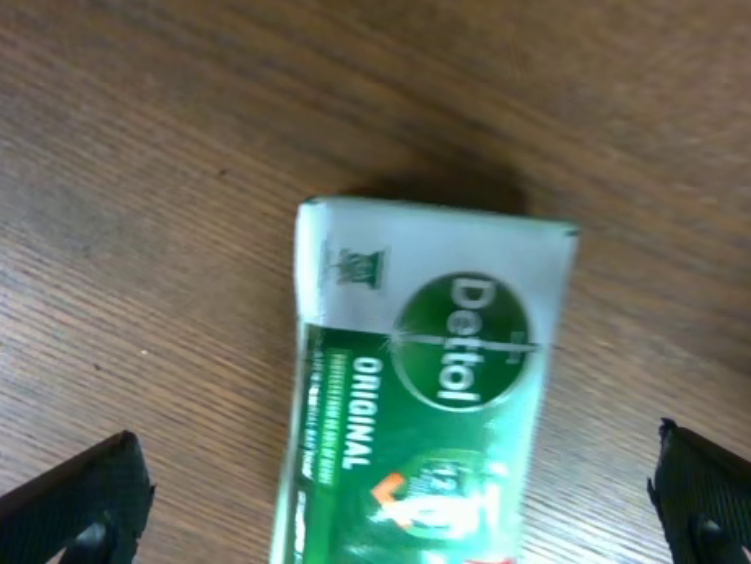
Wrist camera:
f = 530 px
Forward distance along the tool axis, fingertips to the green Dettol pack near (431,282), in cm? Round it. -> ~2 centimeters
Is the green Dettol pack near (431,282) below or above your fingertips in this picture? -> above
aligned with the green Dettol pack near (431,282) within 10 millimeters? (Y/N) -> N
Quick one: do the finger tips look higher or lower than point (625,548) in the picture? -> higher
